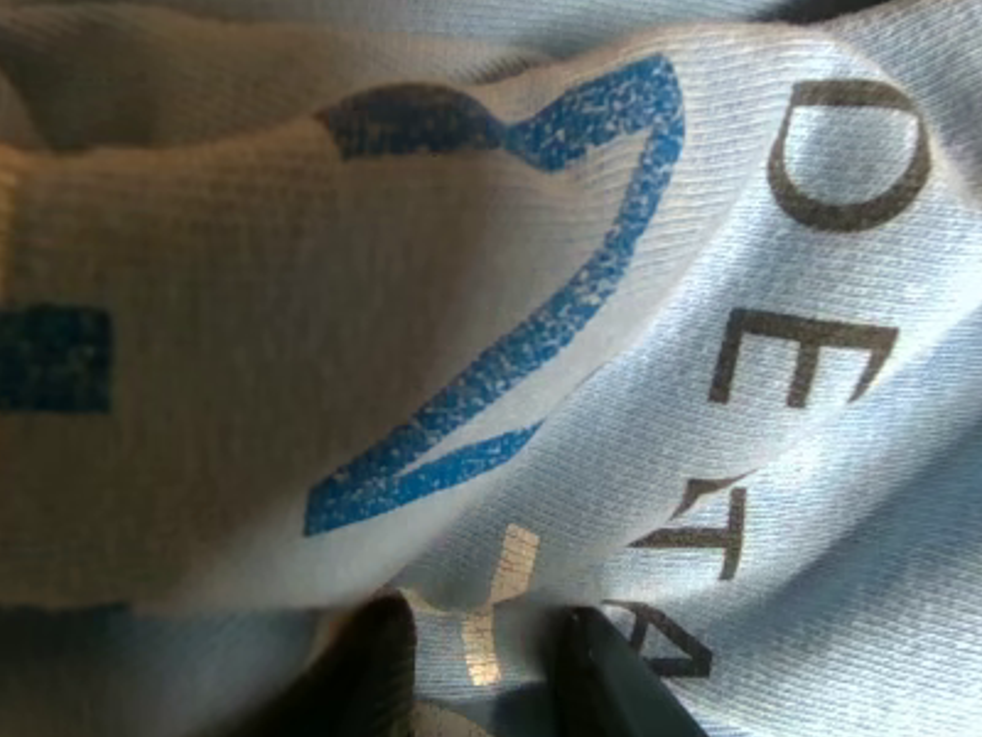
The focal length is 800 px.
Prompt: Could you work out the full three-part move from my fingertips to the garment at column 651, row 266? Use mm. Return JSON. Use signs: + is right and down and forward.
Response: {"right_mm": 18, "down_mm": -45, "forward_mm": 7}

